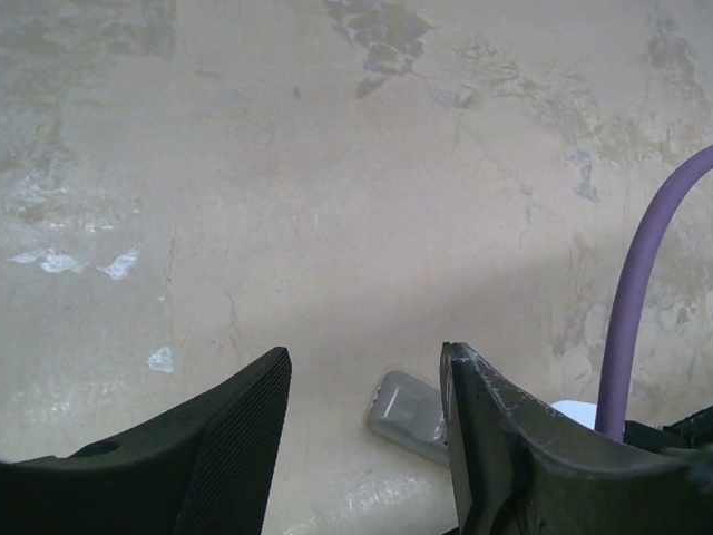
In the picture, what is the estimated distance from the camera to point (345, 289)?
377mm

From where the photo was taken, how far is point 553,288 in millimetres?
434

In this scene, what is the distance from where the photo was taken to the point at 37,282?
1.053ft

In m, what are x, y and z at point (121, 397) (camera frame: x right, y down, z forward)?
(-0.150, 0.084, 0.319)

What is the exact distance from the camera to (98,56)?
364mm

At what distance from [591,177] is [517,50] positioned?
0.503 feet

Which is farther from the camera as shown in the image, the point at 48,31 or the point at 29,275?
the point at 48,31

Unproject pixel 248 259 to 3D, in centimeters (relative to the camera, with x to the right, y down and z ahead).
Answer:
(-7.9, -0.6, 36.2)

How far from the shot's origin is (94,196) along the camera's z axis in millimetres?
342

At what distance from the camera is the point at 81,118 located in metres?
0.351

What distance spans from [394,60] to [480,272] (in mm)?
209

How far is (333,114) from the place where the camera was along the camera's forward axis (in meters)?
0.409

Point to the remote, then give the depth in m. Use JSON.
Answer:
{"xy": [404, 404], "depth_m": 0.348}

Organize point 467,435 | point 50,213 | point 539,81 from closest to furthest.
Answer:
point 467,435
point 50,213
point 539,81

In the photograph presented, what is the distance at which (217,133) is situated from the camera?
376mm

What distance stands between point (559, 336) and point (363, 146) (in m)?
0.246

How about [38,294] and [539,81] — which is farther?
[539,81]

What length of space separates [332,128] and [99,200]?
0.597 ft
